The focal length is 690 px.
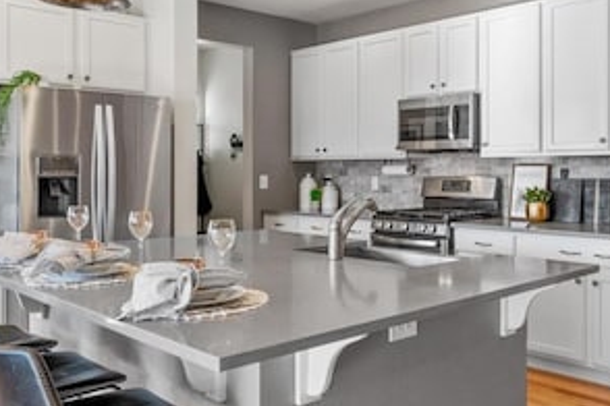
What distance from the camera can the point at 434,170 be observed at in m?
5.36

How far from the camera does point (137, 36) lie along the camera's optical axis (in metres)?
5.04

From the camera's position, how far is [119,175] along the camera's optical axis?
4.55 meters

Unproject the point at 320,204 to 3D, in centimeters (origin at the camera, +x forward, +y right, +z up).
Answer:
(611, 16, 0)

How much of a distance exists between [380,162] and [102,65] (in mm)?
2250

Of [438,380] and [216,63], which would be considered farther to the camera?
[216,63]

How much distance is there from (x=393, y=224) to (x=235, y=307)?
2.99m

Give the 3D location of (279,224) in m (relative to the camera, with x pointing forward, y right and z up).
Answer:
(5.86, -0.19, -0.17)

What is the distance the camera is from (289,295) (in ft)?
6.43

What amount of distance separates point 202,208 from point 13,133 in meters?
2.37

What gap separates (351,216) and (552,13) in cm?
232

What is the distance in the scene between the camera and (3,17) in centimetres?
450

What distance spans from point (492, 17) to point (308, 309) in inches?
130

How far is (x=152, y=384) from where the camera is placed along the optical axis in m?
2.36

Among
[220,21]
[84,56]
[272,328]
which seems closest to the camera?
[272,328]

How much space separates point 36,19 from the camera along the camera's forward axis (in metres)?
4.62

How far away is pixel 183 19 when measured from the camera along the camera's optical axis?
16.3 ft

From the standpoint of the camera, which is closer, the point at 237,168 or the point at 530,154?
the point at 530,154

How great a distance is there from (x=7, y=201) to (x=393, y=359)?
3.06 meters

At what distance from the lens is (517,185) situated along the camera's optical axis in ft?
15.2

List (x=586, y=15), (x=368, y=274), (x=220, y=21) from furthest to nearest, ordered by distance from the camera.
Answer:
(x=220, y=21) > (x=586, y=15) > (x=368, y=274)

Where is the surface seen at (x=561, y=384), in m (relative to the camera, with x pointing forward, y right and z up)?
(3.77, 1.44, -1.02)

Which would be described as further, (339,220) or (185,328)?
(339,220)
